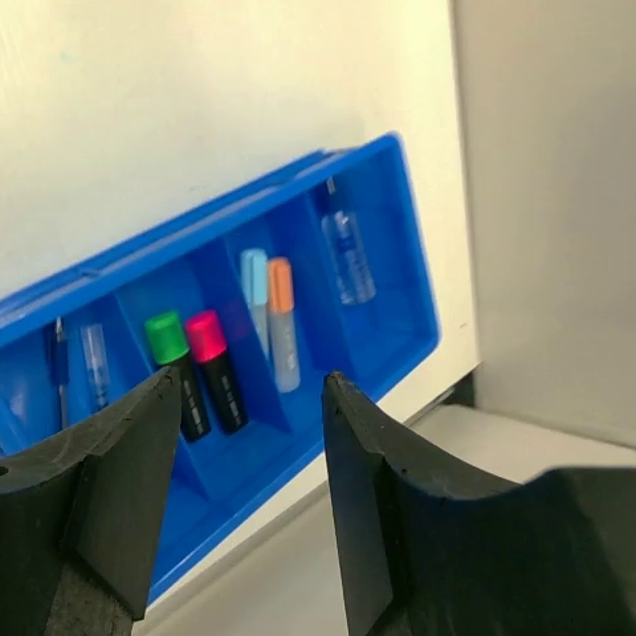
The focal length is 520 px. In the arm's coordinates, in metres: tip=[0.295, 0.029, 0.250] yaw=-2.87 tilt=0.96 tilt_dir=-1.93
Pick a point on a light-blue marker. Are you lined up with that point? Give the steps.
Light-blue marker: pixel (256, 285)
Where the gripper would land if lowered vertically: (65, 316)
Offset right in the picture ≈ 0.170 m
Offset up in the picture ≈ 0.002 m
Picture right, in the arm's axes = (cos(yaw), sin(yaw)) = (cos(-2.87), sin(-2.87)) = (-0.963, -0.268)
Picture up, in the arm's axes = (-sin(yaw), cos(yaw)) = (0.268, -0.963)
Move = offset right × picture right + offset up × picture up = 0.170 × (-0.963, -0.268) + 0.002 × (0.268, -0.963) = (-0.163, -0.047) m
Goal = tip + move = (0.295, 0.029) + (-0.163, -0.047) = (0.132, -0.018) m
Distance to move = √((-0.163)² + (-0.047)²) = 0.170 m
Lined up (within 0.02 m)? 0.170 ≥ 0.02, so no
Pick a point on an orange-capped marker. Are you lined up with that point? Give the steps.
Orange-capped marker: pixel (284, 323)
Where the gripper would land if lowered vertically: (65, 316)
Offset right in the picture ≈ 0.201 m
Offset up in the picture ≈ -0.033 m
Picture right, in the arm's axes = (cos(yaw), sin(yaw)) = (cos(-2.87), sin(-2.87)) = (-0.963, -0.268)
Picture up, in the arm's axes = (-sin(yaw), cos(yaw)) = (0.268, -0.963)
Move = offset right × picture right + offset up × picture up = 0.201 × (-0.963, -0.268) + (-0.033) × (0.268, -0.963) = (-0.202, -0.022) m
Goal = tip + move = (0.295, 0.029) + (-0.202, -0.022) = (0.093, 0.007) m
Distance to move = √((-0.202)² + (-0.022)²) = 0.203 m
Lined up (within 0.02 m)? 0.203 ≥ 0.02, so no
